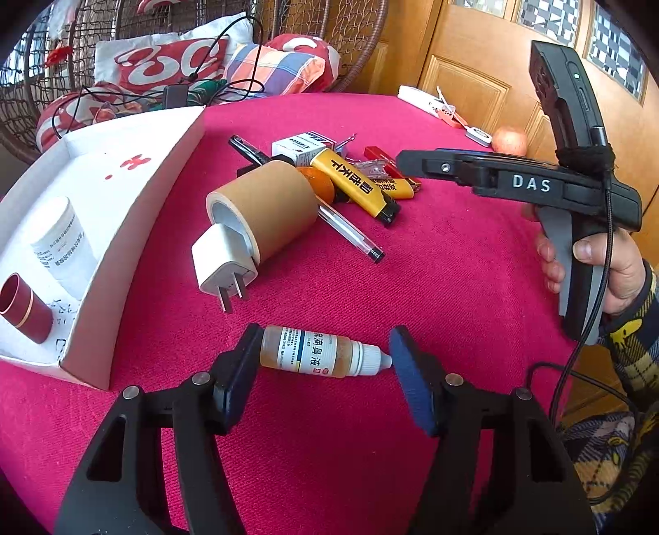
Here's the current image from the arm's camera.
What's the 3D distance the surface at (169, 264) to the surface at (342, 421)? [inches]
Straight line: 5.3 inches.
The surface at (291, 466) — depth? [inches]
About 3.4 inches.
Which of the surface at (136, 276) or the surface at (342, 421) is the shorter distance from the camera?
Looks like the surface at (342, 421).
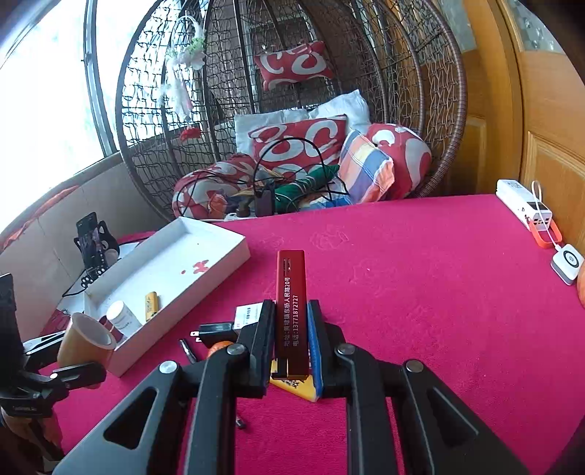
What's the 3D distance the surface at (320, 312) to the surface at (401, 283)? [inches]
Straight line: 7.6 inches.
The surface at (165, 240) — depth? [inches]
About 18.5 inches.
Which of the surface at (412, 338) or the surface at (320, 312) is the shorter distance from the camera?
Looks like the surface at (320, 312).
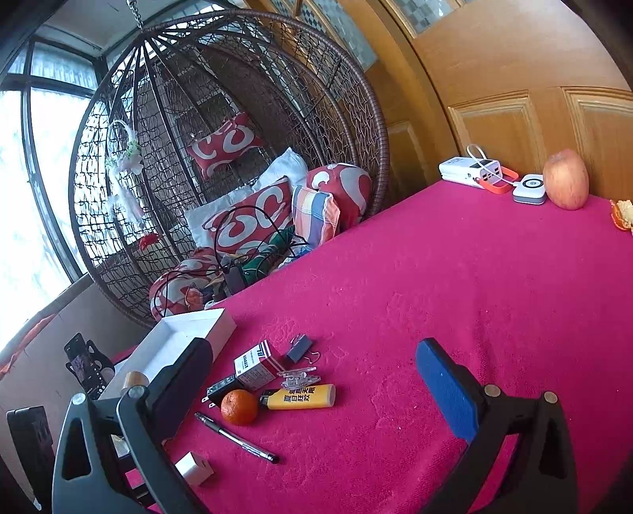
What's the 3D distance the surface at (176, 355) to the surface at (309, 365)? [inches]
Straight line: 12.1 inches.
The surface at (415, 398) — depth? [inches]
About 6.3 inches.
Which of the surface at (189, 454) or the surface at (148, 236) is the shorter distance from the camera?
Looks like the surface at (189, 454).
